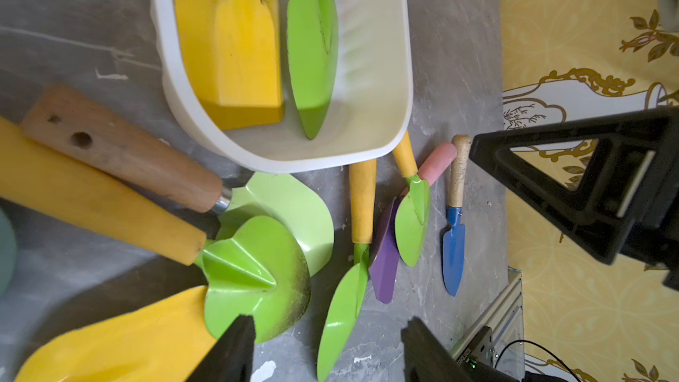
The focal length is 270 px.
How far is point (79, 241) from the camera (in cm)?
12.9
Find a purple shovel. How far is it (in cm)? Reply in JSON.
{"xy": [389, 264], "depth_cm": 27.2}
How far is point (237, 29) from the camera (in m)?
0.151
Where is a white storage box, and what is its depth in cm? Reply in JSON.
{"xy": [368, 117], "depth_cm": 21.5}
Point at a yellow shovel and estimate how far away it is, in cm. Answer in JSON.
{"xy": [226, 1], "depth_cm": 14.4}
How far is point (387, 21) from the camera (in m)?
0.202
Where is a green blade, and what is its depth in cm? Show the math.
Location: (411, 224)
Edges: (403, 260), (420, 179)
Size in the image = √((420 - 403)² + (260 - 179)²) = 83 px
Actual size ≈ 8.5 cm
Distance from the camera = focal length × actual size / size in the image = 270 × 8.5 / 83 = 27.7 cm
